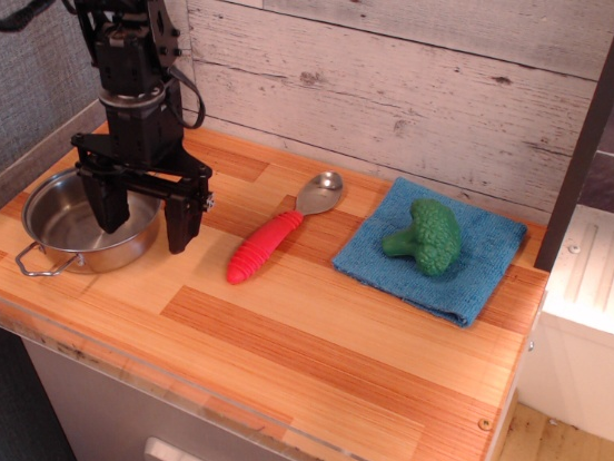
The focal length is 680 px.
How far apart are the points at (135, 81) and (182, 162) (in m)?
0.060
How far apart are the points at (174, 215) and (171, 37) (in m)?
0.109
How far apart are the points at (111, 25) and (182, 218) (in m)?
0.123
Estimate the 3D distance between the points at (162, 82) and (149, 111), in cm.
2.5
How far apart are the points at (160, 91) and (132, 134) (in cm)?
3.1
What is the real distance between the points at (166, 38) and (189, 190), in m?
0.093
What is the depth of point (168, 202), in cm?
43.3
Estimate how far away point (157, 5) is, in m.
0.371
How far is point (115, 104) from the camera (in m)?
0.394
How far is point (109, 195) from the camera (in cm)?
46.9
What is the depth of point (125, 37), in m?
0.383
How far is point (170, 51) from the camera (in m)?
0.404
